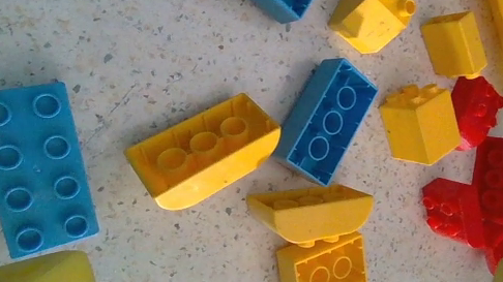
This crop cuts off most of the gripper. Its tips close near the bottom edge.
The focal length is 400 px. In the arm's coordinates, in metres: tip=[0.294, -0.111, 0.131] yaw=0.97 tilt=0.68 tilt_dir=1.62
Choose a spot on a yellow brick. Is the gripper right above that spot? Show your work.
Yellow brick: at (420, 123)
Going straight down, the gripper lands at: (179, 197)
Gap right in the image ≈ 0.144 m
Gap up in the image ≈ 0.026 m
Image right, in the arm's axes = (cos(yaw), sin(yaw)) = (cos(0.97), sin(0.97)) = (0.565, 0.825)
Image up, in the arm's axes = (-sin(yaw), cos(yaw)) = (-0.825, 0.565)
Move = gap right * image right + gap up * image up = 0.144 * (0.565, 0.825) + 0.026 * (-0.825, 0.565) = (0.060, 0.133) m
Goal = tip + move = (0.294, -0.111) + (0.060, 0.133) = (0.354, 0.022) m
Distance to move = sqrt(0.060^2 + 0.133^2) = 0.146 m
Lined up (within 0.02 m)? 0.146 >= 0.02, so no
